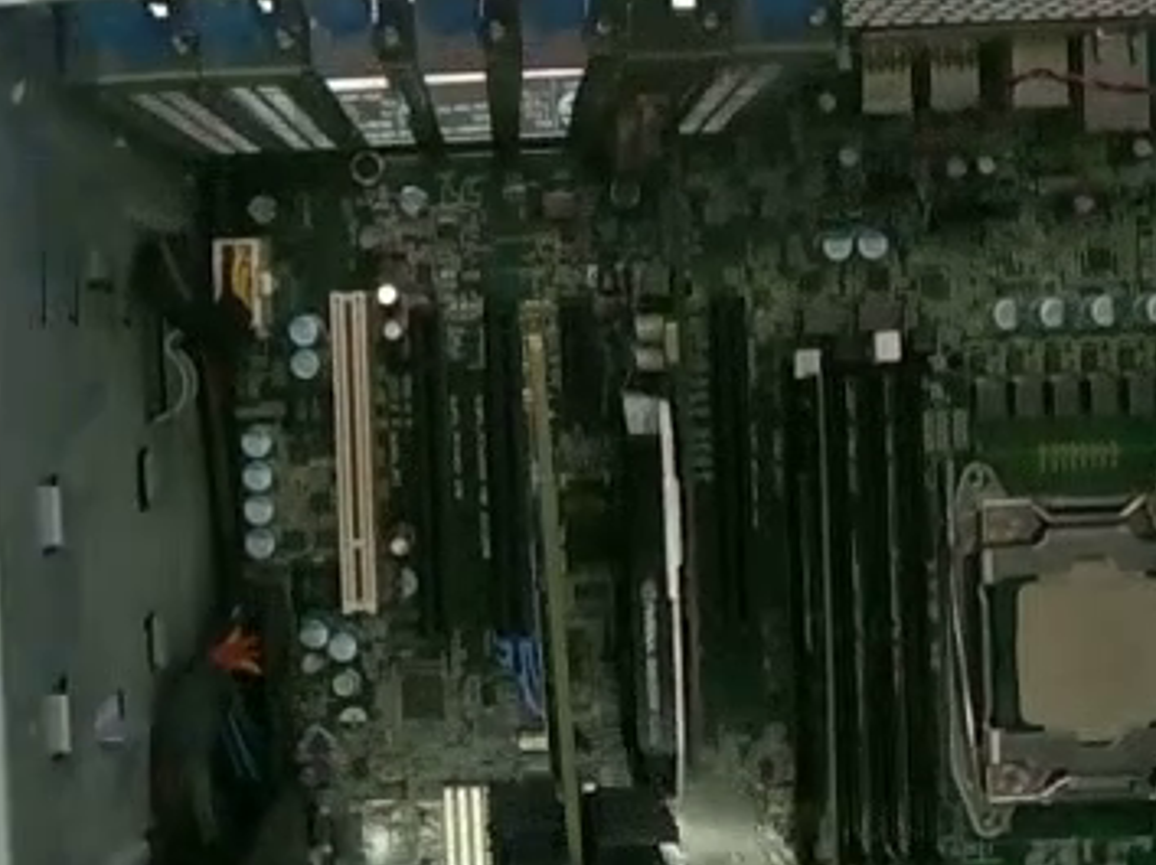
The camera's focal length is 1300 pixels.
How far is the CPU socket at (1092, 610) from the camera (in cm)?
35.5
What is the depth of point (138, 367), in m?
0.30
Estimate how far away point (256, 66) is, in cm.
24.9
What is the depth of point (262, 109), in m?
0.29
